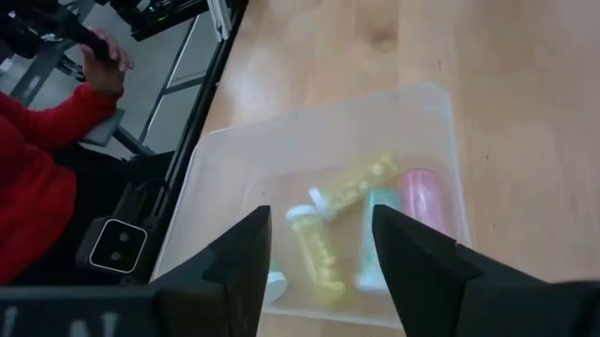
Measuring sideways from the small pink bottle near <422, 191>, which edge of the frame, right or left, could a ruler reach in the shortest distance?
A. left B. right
B
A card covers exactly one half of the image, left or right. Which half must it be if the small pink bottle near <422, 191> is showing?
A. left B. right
A
